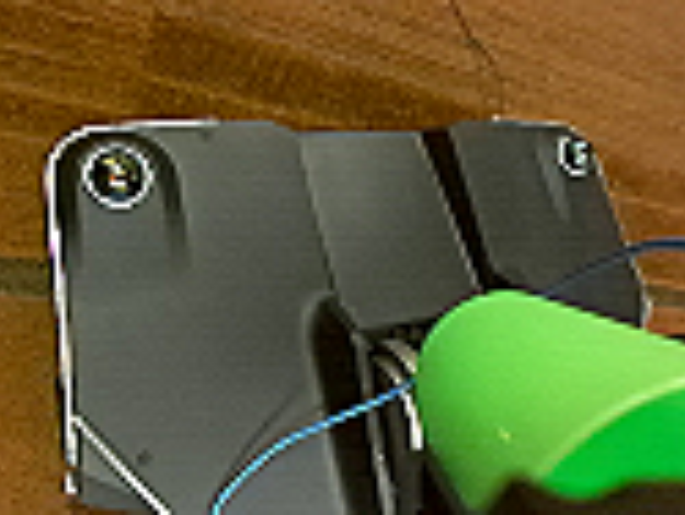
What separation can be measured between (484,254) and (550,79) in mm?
660

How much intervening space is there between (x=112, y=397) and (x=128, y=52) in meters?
0.553

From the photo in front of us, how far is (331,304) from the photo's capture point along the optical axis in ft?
1.479

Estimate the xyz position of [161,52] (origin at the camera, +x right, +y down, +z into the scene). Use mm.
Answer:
(-270, -308, 752)

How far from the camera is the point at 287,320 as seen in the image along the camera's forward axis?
439mm

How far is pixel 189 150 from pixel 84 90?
0.351 metres

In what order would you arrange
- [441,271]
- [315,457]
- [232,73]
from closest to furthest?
[315,457] < [441,271] < [232,73]

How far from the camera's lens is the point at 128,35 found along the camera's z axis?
0.739 metres

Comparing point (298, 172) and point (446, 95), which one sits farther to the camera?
point (446, 95)

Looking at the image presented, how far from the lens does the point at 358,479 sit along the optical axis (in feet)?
1.312

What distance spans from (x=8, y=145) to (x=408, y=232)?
20.65 inches

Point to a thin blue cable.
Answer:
[309, 430]

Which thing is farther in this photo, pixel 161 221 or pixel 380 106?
pixel 380 106

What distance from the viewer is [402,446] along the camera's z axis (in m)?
0.365

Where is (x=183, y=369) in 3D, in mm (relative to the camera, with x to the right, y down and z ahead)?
(-129, 91, 407)

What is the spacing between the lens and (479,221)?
21.98 inches

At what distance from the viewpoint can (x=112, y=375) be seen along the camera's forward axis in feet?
1.288

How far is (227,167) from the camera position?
0.468 m
